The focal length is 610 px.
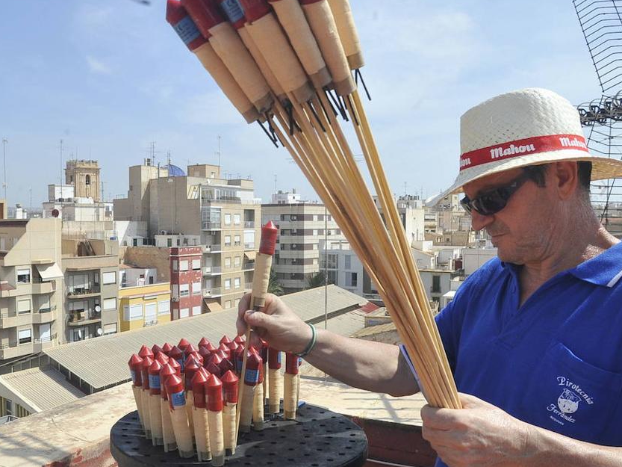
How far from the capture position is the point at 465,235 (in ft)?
131

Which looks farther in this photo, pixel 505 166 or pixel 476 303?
pixel 476 303

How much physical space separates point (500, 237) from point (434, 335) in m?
0.31

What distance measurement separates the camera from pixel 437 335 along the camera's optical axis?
134 cm

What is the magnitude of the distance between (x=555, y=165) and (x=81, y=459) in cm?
176

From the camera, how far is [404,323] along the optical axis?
1.33 metres

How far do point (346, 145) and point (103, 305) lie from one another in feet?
99.0

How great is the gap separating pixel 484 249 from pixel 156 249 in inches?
686

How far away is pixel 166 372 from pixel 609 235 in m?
1.12

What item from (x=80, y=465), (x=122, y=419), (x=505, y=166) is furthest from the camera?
(x=80, y=465)

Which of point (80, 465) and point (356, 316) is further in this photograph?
point (356, 316)

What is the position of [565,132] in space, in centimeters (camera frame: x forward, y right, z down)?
(141, 60, -24)

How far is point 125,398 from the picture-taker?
8.79 ft

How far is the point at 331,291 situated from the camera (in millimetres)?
27730

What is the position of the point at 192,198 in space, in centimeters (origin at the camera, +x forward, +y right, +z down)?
(3758, -738, -220)

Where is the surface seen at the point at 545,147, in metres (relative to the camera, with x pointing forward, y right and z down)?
(1.38, 0.54, -0.20)

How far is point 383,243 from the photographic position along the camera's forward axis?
50.1 inches

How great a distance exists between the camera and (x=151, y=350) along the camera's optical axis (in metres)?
1.72

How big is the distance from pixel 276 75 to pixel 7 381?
1851cm

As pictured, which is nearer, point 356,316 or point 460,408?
point 460,408

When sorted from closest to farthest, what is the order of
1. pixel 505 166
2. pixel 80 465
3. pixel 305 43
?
pixel 305 43 < pixel 505 166 < pixel 80 465

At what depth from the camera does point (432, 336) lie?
132 cm

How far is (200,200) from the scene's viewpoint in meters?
37.2
